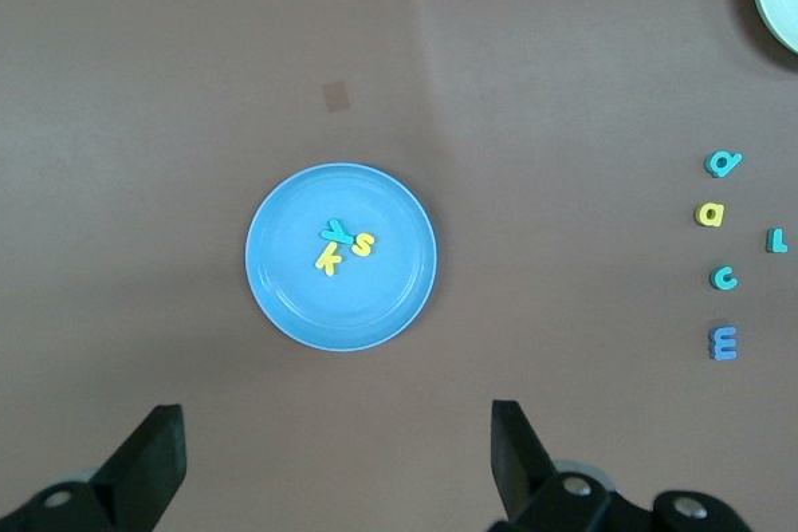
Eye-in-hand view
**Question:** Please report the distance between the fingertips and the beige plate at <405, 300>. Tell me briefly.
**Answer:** The camera can't see the beige plate from here.

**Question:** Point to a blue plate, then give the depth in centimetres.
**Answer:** <290, 306>, 55.7 centimeters

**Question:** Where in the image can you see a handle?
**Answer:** I can't answer that: there isn't a handle in the photo.

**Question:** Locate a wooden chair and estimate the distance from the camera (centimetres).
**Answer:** This photo doesn't show any wooden chair.

